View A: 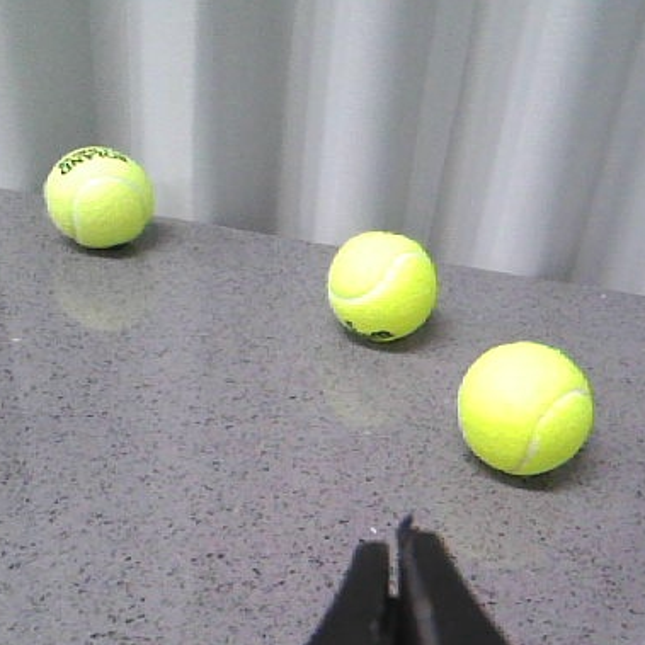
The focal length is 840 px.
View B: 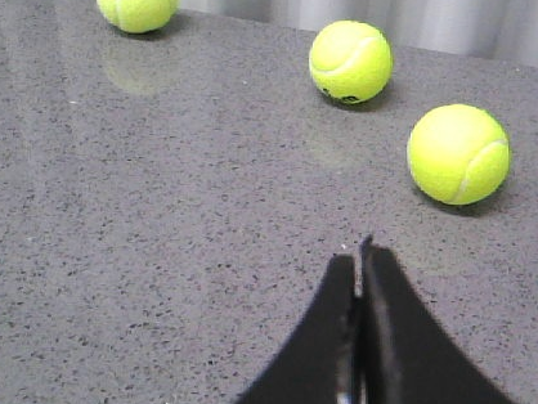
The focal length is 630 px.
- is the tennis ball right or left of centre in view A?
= right
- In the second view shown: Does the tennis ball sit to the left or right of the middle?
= right
